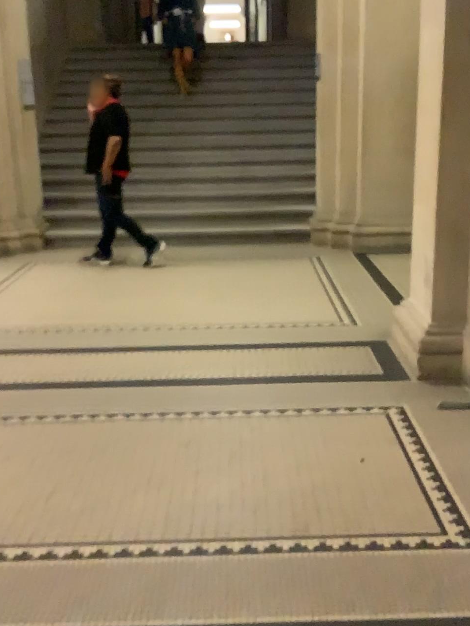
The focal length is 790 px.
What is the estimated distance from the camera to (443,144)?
3859 mm

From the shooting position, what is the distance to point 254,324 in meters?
4.93

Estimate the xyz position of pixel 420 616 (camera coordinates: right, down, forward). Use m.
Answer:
(0.52, 0.84, 2.19)

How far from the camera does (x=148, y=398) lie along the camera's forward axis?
3887mm

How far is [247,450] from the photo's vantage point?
3294mm

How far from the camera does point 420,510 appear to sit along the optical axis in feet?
9.01

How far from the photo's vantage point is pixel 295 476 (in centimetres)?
304

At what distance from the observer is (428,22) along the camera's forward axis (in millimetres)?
3774

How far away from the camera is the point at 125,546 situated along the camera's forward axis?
257 cm

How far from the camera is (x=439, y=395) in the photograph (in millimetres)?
3790

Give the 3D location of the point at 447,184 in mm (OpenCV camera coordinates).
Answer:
(1050, -635, 3886)

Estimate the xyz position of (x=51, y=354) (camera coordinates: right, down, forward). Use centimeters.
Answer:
(-104, 24, 451)

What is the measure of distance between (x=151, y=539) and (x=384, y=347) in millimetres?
2272

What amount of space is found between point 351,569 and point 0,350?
9.21 feet

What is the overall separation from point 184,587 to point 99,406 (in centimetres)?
158
